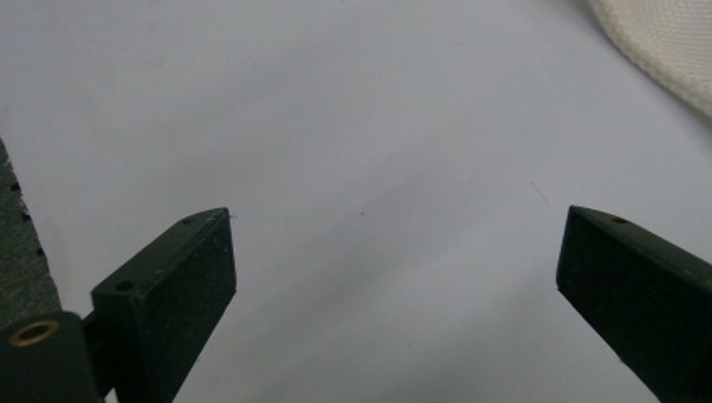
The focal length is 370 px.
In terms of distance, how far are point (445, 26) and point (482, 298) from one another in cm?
14.4

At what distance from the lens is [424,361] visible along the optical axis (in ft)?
0.488

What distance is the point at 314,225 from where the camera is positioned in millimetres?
168

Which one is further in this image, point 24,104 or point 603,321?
point 24,104

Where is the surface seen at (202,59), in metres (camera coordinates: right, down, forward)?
(-0.084, -0.078, 0.199)

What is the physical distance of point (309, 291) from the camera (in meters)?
0.159

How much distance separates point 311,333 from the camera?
0.154 metres

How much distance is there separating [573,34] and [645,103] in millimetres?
51

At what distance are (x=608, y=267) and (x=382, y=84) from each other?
14.0 cm

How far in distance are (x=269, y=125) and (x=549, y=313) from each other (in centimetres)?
15.5

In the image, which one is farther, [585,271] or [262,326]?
[262,326]

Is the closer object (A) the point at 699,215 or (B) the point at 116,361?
(B) the point at 116,361

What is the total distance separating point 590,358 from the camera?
14.7cm

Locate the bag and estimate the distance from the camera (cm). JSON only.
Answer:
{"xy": [664, 51], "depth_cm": 18.5}

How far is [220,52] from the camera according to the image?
199mm

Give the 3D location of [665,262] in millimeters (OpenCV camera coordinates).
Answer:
(57, 11, 67)

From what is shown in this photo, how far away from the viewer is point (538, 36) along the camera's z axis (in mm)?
194

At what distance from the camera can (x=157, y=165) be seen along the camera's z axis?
0.181 meters
